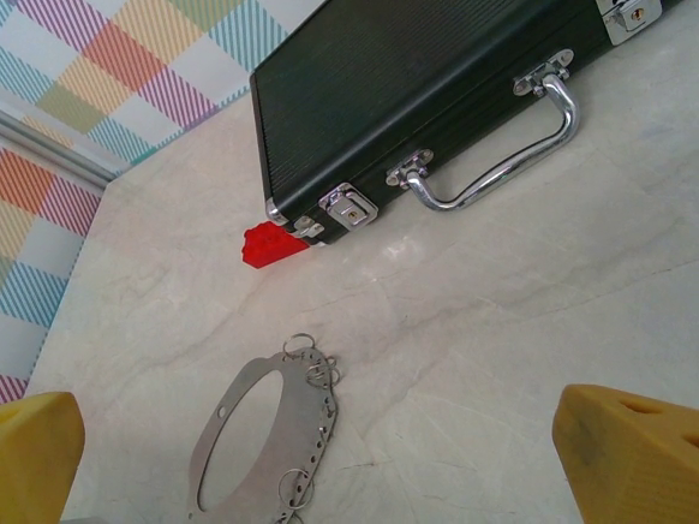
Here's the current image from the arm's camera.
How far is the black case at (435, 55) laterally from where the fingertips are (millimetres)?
74 mm to the right
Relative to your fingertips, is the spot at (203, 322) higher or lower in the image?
Higher
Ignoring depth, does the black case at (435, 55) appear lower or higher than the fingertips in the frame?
Higher
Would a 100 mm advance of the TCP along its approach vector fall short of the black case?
Yes
